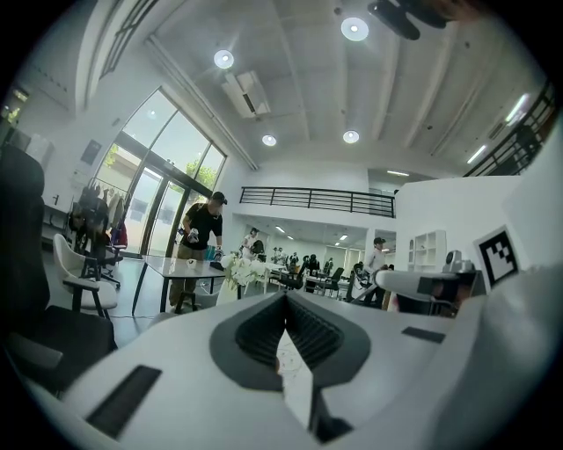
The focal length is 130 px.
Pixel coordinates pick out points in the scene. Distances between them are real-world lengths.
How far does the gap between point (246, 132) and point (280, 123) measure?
4.908ft

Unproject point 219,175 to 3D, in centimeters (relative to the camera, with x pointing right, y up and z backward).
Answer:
(-243.1, 196.7, -471.6)

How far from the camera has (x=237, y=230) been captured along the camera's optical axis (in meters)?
5.741

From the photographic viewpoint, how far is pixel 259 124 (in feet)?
14.797

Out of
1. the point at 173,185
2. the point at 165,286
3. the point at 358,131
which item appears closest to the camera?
the point at 165,286

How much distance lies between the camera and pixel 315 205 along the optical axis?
463.3 centimetres

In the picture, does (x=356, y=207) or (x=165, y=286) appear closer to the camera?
(x=165, y=286)

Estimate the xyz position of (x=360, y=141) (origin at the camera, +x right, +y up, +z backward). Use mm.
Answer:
(3187, 3457, -4409)

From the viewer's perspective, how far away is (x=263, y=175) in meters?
5.692

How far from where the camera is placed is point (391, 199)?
3.854m

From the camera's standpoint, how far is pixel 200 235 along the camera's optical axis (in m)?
1.743

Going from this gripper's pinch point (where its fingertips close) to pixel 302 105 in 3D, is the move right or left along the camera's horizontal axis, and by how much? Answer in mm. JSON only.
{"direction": "right", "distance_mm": 669}

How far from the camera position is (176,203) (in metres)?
3.373

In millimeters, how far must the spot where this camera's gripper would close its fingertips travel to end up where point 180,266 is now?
1538

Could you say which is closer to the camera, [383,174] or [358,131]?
[358,131]

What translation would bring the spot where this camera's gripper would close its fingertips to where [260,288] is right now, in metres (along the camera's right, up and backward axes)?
(-0.570, -1.634, -3.214)

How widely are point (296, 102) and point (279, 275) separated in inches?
220.91

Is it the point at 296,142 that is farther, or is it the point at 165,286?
the point at 296,142

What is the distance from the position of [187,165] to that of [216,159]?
4.399 ft

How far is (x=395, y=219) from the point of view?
359.5 cm

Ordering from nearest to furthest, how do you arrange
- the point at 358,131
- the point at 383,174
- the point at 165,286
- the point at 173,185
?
the point at 165,286 → the point at 173,185 → the point at 358,131 → the point at 383,174

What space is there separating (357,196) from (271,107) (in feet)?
14.550

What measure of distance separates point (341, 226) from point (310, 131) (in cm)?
389.2

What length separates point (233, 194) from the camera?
17.397 feet

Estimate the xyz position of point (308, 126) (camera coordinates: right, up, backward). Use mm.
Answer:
(1016, 3845, -4361)

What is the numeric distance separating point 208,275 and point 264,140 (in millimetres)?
4862

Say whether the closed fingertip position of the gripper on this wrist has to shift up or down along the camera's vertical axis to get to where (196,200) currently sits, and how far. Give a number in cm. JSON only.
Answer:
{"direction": "up", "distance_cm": 89.4}
